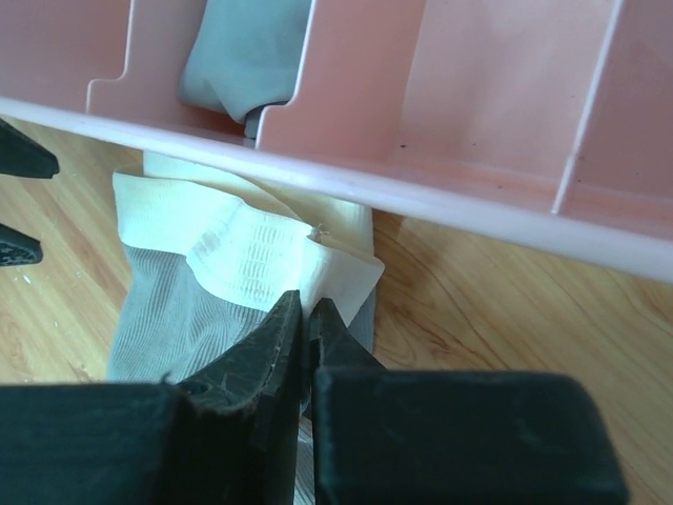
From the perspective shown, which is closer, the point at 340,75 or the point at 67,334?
the point at 340,75

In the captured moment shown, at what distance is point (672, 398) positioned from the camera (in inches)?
5.20

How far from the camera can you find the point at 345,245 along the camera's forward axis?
158 mm

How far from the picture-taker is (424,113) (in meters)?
0.155

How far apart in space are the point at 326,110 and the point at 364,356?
61mm

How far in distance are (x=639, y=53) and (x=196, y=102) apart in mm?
130

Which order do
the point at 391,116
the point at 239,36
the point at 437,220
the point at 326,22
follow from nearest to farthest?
the point at 437,220
the point at 326,22
the point at 239,36
the point at 391,116

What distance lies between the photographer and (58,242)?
26.2 cm

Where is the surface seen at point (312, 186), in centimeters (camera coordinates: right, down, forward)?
(-0.5, -1.2, 8.5)

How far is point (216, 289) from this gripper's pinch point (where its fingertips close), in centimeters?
4.6

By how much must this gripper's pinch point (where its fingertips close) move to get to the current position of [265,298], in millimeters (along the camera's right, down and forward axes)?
(-17, 0, 16)

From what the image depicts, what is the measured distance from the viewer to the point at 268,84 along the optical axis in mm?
122

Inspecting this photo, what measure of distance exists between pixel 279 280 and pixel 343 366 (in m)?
0.079

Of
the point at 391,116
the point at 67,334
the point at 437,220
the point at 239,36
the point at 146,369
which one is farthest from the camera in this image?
the point at 67,334

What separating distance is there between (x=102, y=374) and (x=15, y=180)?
0.447 feet

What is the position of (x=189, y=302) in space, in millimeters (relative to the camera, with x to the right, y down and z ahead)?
(-67, 23, 204)

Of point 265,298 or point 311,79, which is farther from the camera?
point 265,298

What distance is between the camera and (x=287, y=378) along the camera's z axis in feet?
0.290

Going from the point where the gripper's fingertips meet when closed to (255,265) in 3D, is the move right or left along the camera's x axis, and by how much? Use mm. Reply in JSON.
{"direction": "left", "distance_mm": 20}

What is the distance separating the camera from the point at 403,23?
13.9cm

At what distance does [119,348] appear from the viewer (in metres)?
0.227

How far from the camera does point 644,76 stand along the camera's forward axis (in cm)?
12.7

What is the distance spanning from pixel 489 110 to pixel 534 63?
1.8cm

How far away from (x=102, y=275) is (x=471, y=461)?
0.255m

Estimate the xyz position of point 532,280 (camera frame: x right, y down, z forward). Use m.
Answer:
(0.063, 0.009, 0.146)

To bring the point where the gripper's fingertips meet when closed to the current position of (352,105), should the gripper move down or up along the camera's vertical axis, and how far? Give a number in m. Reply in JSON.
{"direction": "up", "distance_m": 0.058}
